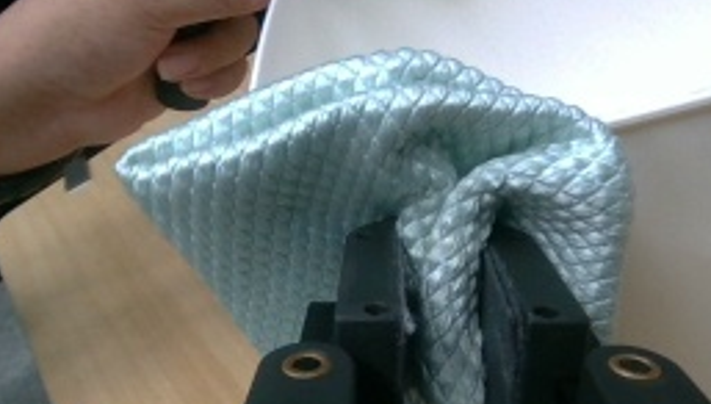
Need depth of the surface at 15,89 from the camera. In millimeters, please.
242 mm
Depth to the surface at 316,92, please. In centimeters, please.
9.5 cm
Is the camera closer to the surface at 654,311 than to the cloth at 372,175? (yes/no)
no
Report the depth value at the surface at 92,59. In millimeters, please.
237 mm
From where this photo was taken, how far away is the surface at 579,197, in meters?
0.092 m
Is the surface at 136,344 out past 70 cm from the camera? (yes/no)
no
